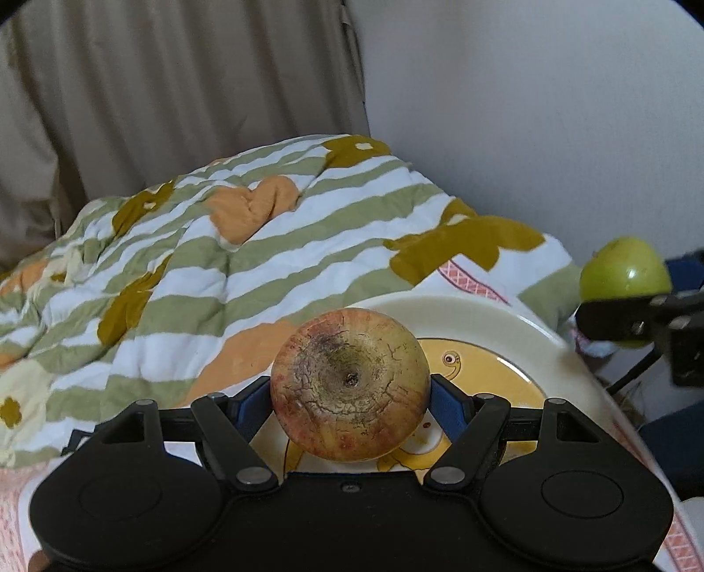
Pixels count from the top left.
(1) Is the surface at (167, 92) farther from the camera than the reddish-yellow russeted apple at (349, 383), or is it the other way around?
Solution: The surface at (167, 92).
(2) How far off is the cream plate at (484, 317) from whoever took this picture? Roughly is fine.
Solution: Approximately 196 mm.
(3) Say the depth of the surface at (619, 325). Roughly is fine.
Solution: Approximately 103 mm.
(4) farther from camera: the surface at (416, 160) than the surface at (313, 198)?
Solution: Yes.
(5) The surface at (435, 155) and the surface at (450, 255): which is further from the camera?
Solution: The surface at (435, 155).
